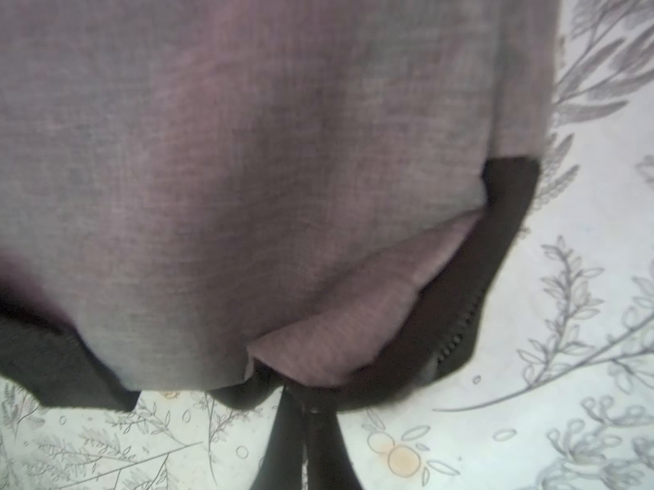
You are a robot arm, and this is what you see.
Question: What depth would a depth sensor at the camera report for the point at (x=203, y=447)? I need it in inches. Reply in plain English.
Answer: It's roughly 5.0 inches from the lens.

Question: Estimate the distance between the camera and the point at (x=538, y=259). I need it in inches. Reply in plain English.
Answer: 3.3 inches or so.

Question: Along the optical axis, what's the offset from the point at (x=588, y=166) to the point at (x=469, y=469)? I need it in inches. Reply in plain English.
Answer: It's 0.8 inches deeper.

